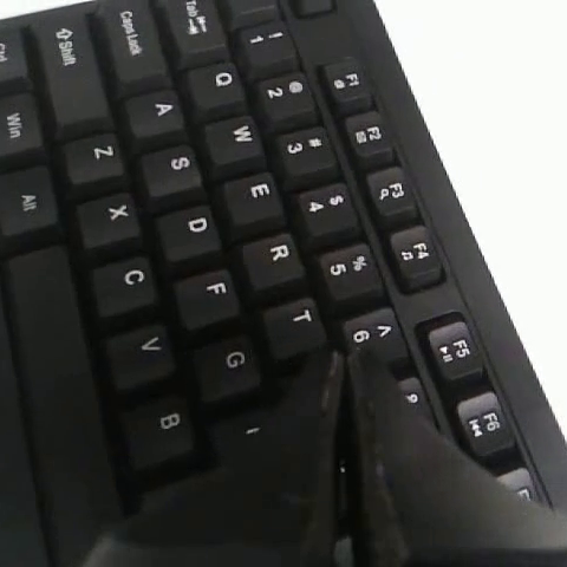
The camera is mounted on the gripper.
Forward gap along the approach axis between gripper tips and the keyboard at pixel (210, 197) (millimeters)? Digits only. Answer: 57
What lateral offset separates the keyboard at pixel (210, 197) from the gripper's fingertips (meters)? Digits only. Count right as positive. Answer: -0.036
